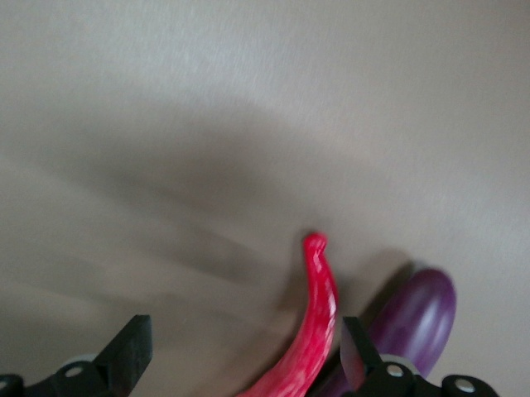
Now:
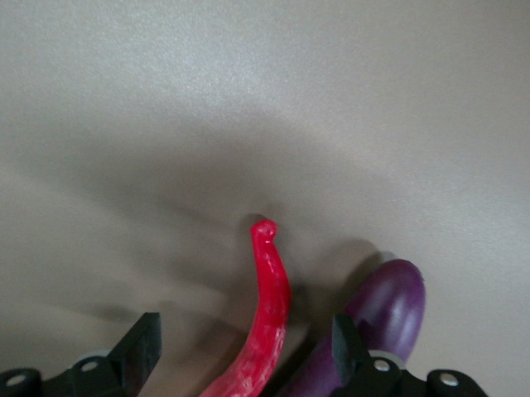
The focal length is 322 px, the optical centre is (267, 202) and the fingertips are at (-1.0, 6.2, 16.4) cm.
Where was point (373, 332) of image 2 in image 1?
[406, 336]
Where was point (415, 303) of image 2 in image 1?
[446, 310]
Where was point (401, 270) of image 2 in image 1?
[434, 279]
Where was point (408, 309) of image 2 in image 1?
[440, 316]
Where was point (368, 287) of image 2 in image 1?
[403, 294]
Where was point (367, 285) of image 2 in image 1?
[402, 292]
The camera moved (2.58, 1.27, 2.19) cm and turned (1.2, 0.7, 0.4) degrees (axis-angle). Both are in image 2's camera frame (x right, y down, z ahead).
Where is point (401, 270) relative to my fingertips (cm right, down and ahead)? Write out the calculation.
Match in image 1: (434, 279)
Lens distortion: small
With the camera's turn undone = (434, 279) rotated by (-1.2, -0.7, -0.4) degrees = (430, 285)
Disparity in x = 430 - 401 = 29 px
Pixels from centre = 430 - 267 = 163 px
Depth = (focal length · move right - pixels from centre · move ahead) / disparity = (322 · 2.58 - 163 · 2.19) / 29 = (830.76 - 356.97) / 29 = 473.79 / 29 = 16.3 cm
Right of the camera = (x - centre x) · depth / focal length = (401 - 267) · 16.3 / 322 = 6.8 cm
Down from the camera = (y - centre y) · depth / focal length = (270 - 202) · 16.3 / 322 = 3.4 cm
Offset = (right, down, depth) - fingertips = (6.8, 3.4, 16.3) - (-1.0, 6.2, 16.4) = (7.8, -2.8, -0.1) cm
Would the fingertips close on that exact spot? no
